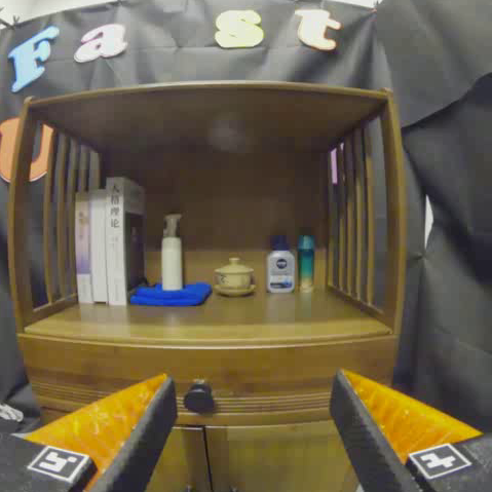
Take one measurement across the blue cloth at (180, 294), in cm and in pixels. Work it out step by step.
Physical size ≈ 14.7 cm
Edges: (134, 294), (209, 294)
Size in pixels = 209 - 134 = 75 px
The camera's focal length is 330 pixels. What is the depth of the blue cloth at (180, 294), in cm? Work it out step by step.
Distance from the camera = focal length * physical size / size in pixels = 330 * 14.7 / 75 = 64.7 cm
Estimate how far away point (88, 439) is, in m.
0.082
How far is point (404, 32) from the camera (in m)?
0.891
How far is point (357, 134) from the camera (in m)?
0.545
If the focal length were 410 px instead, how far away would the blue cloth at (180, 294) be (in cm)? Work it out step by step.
Distance from the camera = focal length * physical size / size in pixels = 410 * 14.7 / 75 = 80.4 cm
